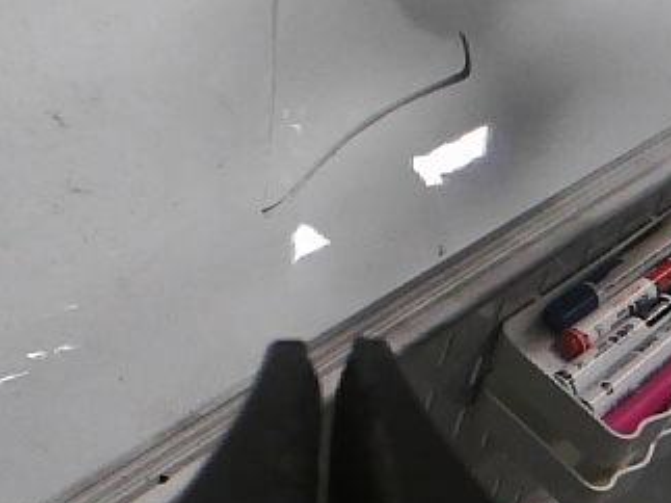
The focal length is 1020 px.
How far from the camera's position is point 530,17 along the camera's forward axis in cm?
38.9

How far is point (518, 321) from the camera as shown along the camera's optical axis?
1.859 ft

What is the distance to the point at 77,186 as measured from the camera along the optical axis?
0.909ft

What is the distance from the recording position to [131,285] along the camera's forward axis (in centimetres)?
28.3

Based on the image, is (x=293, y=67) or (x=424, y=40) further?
(x=424, y=40)

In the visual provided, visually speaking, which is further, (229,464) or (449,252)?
(449,252)

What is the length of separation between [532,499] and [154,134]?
51.3 cm

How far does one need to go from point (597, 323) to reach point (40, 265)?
386 mm

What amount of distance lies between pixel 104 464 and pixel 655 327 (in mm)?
397

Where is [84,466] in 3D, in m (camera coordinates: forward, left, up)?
(0.270, 0.064, -0.054)

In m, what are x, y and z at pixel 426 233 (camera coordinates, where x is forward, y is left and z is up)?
(0.347, -0.031, 0.006)

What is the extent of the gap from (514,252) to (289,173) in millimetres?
96

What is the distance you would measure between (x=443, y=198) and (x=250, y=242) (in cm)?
8.0

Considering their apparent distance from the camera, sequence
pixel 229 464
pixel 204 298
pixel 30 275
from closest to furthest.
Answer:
1. pixel 229 464
2. pixel 30 275
3. pixel 204 298

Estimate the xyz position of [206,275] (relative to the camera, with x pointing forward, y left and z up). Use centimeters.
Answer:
(29.6, 3.7, -0.7)

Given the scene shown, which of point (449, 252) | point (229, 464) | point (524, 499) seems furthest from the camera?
point (524, 499)

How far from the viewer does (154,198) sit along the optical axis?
28.9 centimetres

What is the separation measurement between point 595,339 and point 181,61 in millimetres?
348

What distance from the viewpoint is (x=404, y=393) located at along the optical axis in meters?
0.101

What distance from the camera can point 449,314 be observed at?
13.54 inches

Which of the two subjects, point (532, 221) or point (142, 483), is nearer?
point (142, 483)

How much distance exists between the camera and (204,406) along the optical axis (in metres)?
0.292

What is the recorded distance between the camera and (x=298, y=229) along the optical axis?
1.039ft
